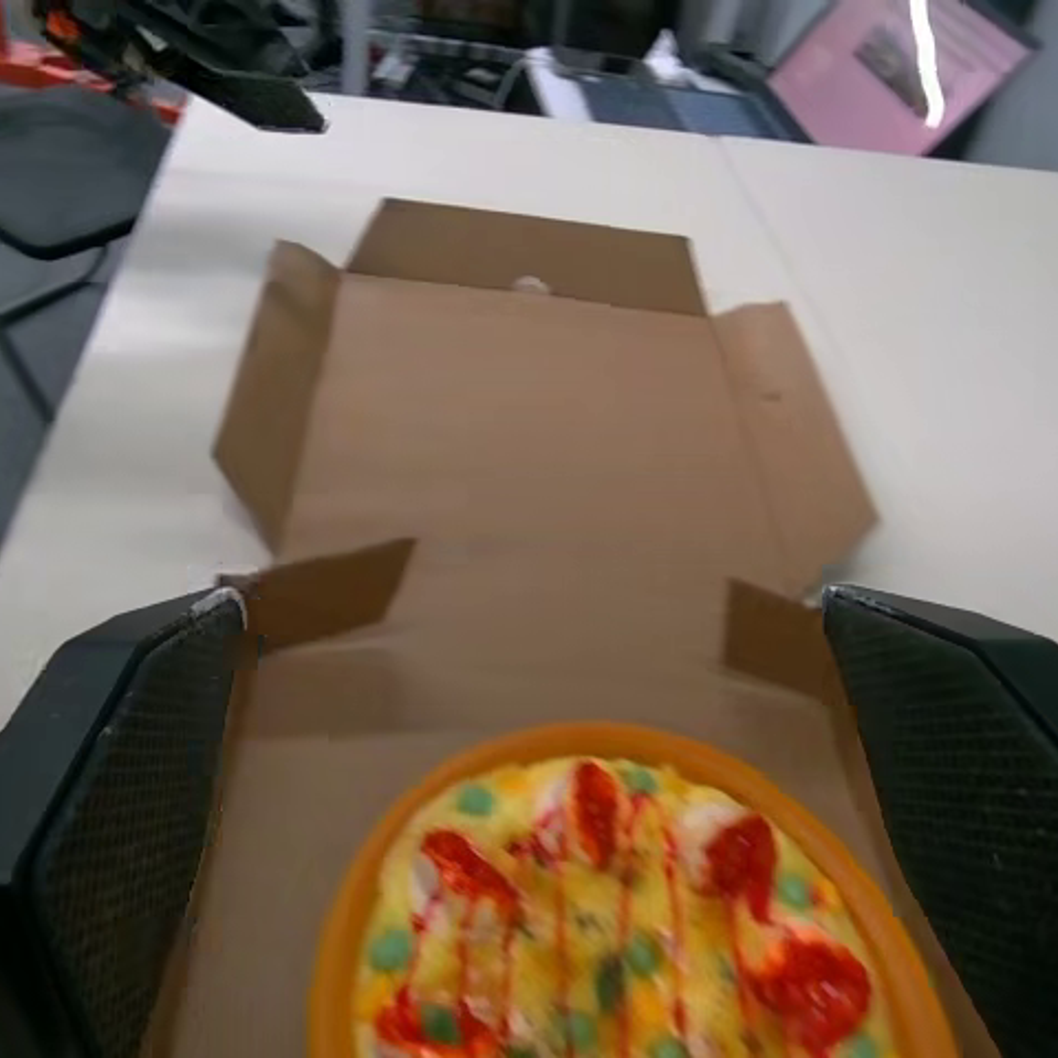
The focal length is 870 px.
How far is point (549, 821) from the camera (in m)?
0.236
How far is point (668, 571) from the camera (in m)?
0.352
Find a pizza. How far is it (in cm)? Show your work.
Pixel: (574, 904)
Endpoints: (373, 907), (845, 907)
Size in the image = 845 - 373 = 472 px
Real size ≈ 12.9 cm
Depth = focal length * real size / size in the image = 870 * 12.9 / 472 = 23.8 cm
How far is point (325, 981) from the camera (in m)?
0.215
